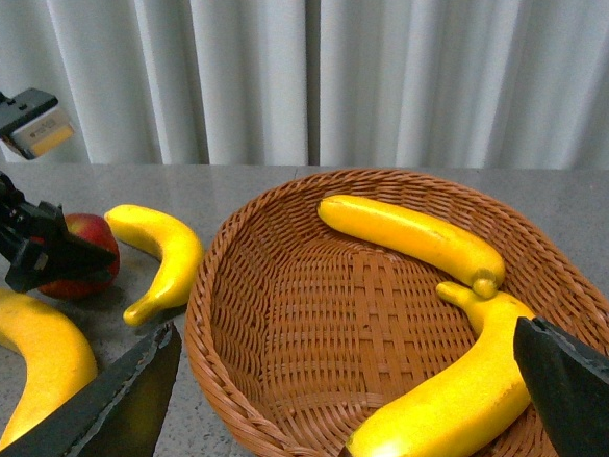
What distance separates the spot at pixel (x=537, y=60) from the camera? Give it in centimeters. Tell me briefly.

The z-distance from the camera to the spot at pixel (x=537, y=60) is 56.3 centimeters.

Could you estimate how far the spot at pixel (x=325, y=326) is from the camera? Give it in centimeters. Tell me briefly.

The spot at pixel (x=325, y=326) appears at a camera distance of 30.7 centimeters.

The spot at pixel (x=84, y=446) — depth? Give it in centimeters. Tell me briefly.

Along the camera's viewing axis, the spot at pixel (x=84, y=446) is 6.2 centimeters out.

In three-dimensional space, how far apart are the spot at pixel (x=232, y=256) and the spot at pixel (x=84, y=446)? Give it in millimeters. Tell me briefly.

From the spot at pixel (x=232, y=256) to the spot at pixel (x=84, y=446) it is 251 millimeters.

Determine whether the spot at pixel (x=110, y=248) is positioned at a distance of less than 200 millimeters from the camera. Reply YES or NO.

NO

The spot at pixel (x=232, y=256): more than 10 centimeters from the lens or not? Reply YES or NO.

YES

